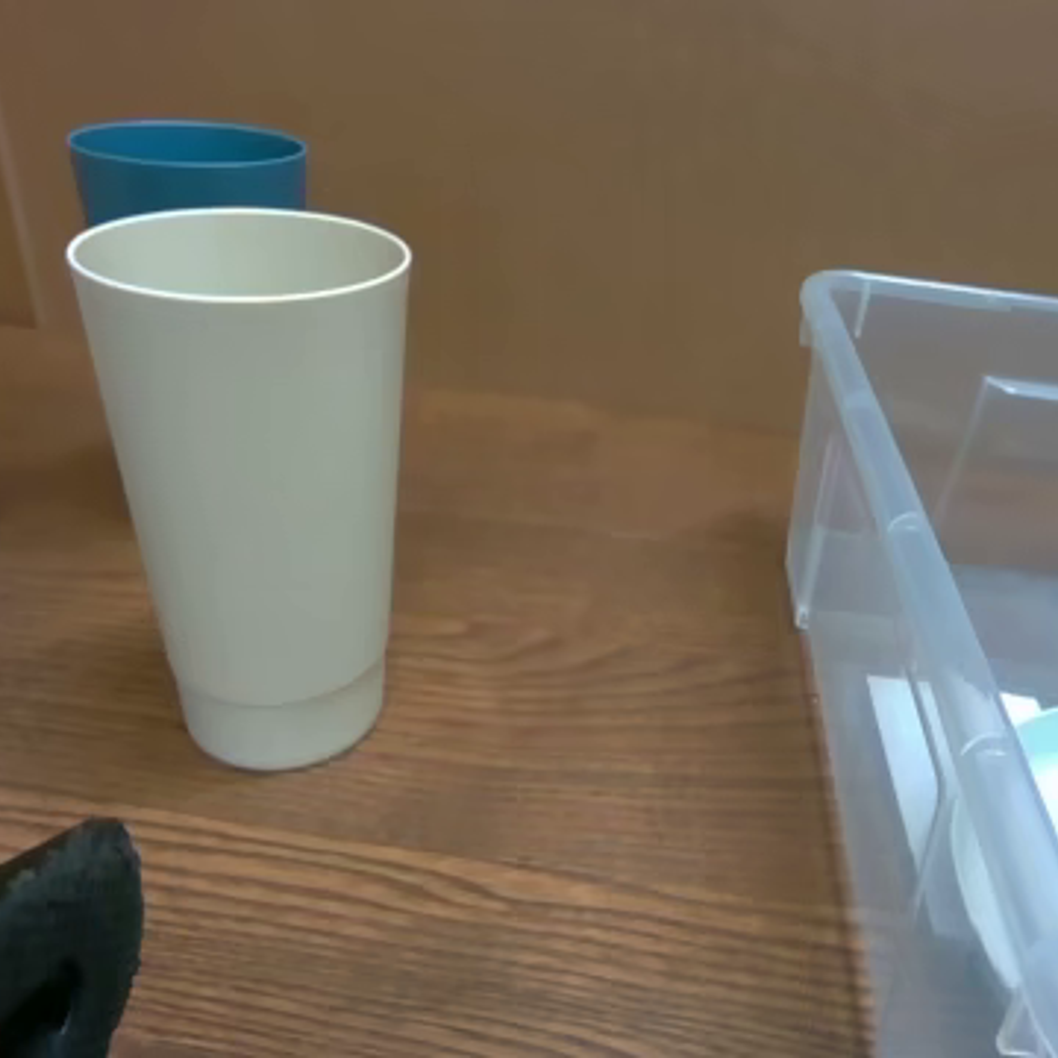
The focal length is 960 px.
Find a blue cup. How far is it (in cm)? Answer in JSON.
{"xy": [236, 171], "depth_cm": 35.1}
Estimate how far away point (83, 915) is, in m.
0.085
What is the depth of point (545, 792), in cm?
32.8
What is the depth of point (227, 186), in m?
0.352
